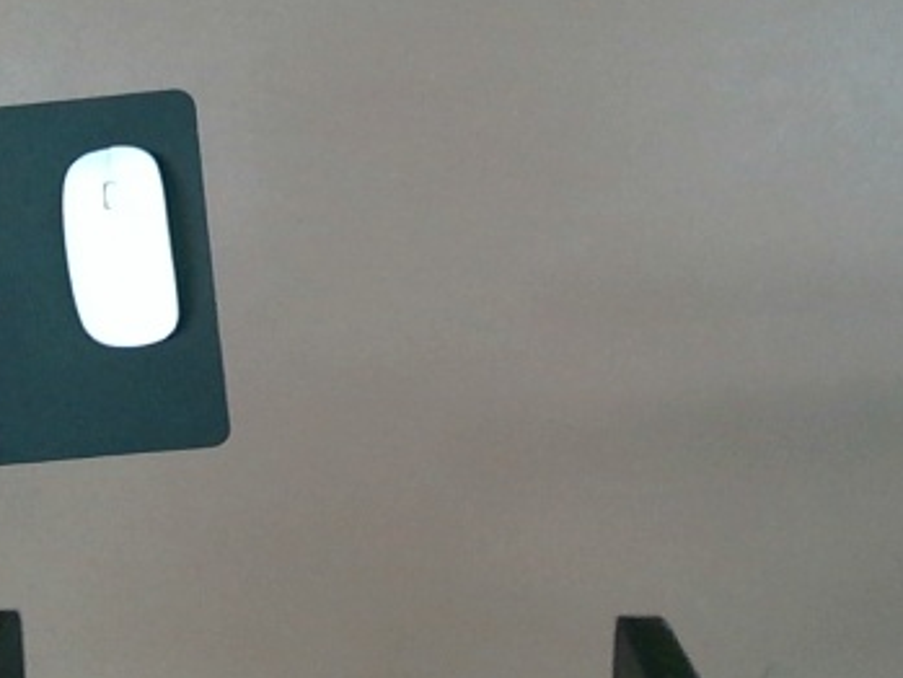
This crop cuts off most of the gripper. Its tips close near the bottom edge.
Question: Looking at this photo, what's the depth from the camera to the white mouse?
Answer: The white mouse sits about 0.568 meters away.

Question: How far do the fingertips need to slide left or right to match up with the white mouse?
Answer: 0.139 meters to the left.

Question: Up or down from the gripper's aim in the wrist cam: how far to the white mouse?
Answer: 0.061 meters up relative to the gripper axis.

